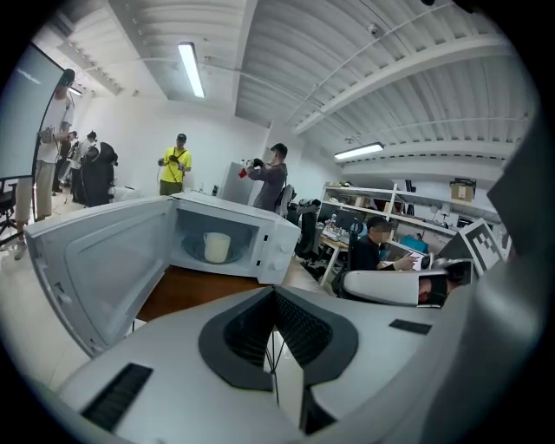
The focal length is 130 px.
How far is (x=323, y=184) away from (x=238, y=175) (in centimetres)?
240.2

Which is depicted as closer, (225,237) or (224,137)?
(225,237)

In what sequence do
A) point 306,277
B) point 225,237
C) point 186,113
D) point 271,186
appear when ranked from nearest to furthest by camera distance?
point 225,237 → point 306,277 → point 271,186 → point 186,113

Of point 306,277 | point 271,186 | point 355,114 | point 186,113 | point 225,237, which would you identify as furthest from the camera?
point 186,113

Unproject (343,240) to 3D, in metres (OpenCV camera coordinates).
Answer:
(1.021, 0.311, 1.827)

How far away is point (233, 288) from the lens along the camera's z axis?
40.7 cm

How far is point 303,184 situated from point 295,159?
0.654 meters

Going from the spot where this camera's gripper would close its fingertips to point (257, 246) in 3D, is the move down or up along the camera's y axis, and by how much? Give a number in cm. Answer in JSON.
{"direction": "down", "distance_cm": 4.2}

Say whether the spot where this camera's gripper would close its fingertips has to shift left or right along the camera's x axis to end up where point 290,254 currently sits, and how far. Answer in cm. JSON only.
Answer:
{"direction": "right", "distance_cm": 4.3}

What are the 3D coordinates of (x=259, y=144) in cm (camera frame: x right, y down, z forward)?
(-38.0, -177.9, 281.0)

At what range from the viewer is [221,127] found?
2.427m

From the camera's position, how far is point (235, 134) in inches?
101.21

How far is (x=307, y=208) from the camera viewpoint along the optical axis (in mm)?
1855

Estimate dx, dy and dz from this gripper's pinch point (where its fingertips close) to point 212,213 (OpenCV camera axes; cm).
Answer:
(-20.5, -7.3, 27.7)

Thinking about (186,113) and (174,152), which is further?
(186,113)

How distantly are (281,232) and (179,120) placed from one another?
11.369 ft

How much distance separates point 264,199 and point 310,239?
0.878 metres

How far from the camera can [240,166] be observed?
2.246 meters

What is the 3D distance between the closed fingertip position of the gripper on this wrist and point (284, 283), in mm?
479

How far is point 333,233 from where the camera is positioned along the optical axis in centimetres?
207.4

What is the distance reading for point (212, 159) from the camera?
2.508 m

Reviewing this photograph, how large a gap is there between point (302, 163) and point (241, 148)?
1.547 metres

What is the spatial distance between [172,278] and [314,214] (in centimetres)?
178.4

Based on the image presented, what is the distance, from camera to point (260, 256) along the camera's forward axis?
467mm

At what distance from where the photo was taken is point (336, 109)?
1.600 metres

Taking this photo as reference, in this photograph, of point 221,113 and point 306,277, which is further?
point 221,113

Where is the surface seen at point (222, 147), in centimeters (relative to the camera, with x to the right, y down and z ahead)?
(-116.7, -158.0, 253.3)
